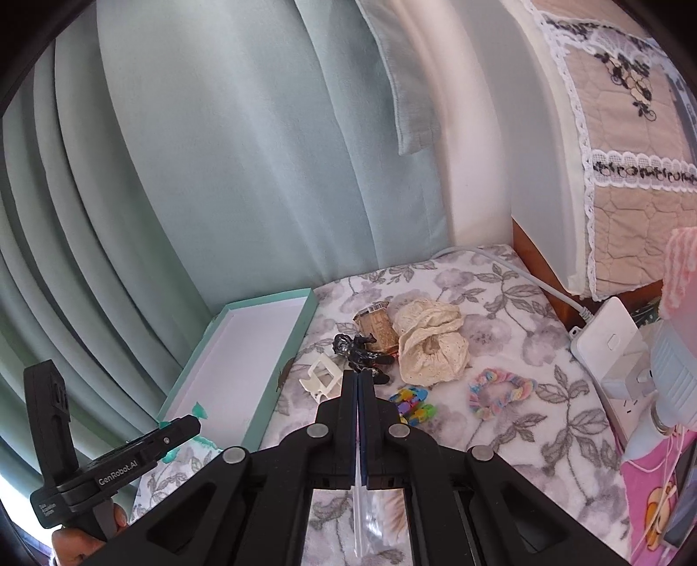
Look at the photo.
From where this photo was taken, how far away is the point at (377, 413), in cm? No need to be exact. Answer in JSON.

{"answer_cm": 9}

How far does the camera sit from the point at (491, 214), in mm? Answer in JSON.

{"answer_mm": 391}

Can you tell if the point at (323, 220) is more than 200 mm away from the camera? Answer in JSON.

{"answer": true}

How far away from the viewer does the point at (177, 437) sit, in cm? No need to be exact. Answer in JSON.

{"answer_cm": 16}

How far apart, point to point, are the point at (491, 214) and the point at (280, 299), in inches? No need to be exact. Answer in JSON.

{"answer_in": 16}

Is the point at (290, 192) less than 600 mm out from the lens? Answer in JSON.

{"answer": true}

